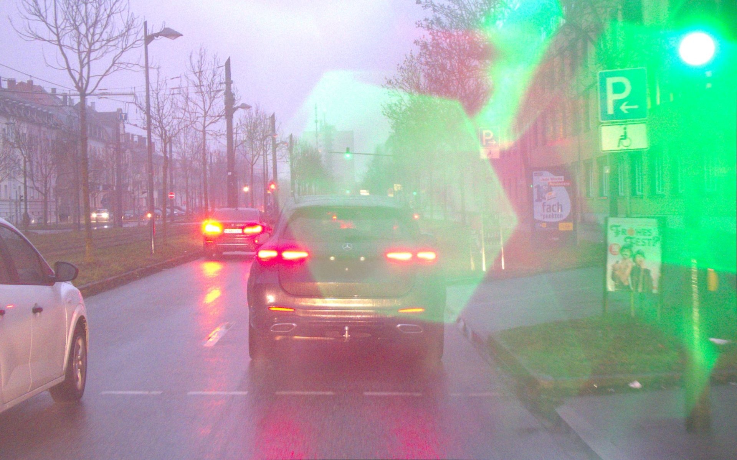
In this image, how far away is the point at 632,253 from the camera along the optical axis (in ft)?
49.6

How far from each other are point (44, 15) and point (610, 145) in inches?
712

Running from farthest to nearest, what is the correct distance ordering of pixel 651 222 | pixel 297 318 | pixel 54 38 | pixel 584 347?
pixel 54 38 > pixel 651 222 > pixel 584 347 > pixel 297 318

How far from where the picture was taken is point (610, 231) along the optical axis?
15.2 metres

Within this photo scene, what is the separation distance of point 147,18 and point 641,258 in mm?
17714

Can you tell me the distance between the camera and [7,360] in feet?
25.5

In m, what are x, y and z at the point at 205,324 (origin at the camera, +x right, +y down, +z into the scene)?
(-1.38, 0.85, 11.34)

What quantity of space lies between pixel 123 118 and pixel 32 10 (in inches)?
1136

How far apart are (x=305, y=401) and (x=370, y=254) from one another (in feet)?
4.57

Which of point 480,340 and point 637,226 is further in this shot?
point 637,226

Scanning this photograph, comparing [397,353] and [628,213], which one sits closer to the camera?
[397,353]

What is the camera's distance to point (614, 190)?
15213mm

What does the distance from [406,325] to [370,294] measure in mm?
404

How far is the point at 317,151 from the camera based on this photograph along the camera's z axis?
455 inches

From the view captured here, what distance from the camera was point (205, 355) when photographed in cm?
1134

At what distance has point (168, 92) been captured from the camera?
4287 centimetres

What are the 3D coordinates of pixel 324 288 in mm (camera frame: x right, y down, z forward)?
(-360, 551, 11567)

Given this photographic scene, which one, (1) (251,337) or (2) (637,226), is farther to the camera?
(2) (637,226)

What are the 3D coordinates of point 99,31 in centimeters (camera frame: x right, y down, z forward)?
(-606, -440, 2995)

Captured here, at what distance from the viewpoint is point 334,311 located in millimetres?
11554

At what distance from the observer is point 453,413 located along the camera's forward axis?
11.3 meters

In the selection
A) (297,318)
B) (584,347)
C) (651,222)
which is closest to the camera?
(297,318)

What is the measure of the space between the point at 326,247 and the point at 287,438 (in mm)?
1685
